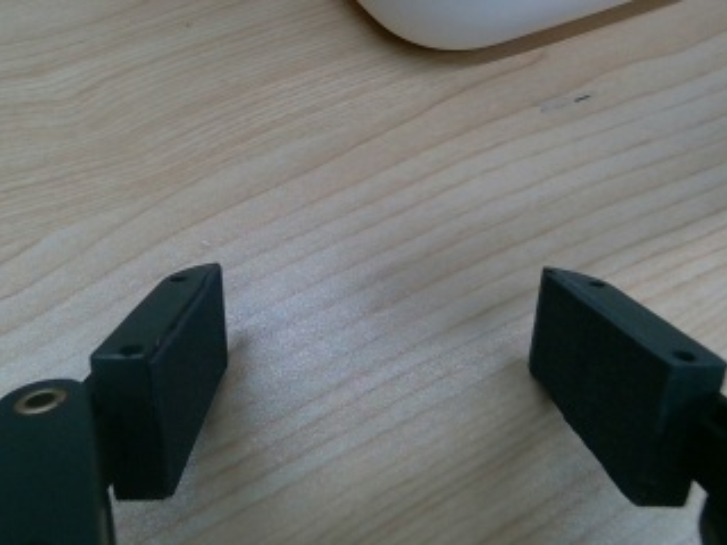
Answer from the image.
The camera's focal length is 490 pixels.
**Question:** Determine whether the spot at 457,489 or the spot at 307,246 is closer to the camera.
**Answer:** the spot at 457,489

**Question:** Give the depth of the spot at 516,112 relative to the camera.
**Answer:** 6 inches

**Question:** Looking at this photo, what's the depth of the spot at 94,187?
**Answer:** 5 inches

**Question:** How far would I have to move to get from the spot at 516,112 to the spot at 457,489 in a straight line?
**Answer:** 4 inches

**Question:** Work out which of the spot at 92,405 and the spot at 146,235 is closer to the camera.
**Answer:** the spot at 92,405

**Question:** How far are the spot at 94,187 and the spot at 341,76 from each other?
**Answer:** 3 inches

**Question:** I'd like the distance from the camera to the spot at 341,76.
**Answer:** 6 inches

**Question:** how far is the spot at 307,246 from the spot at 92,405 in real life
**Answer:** 3 inches

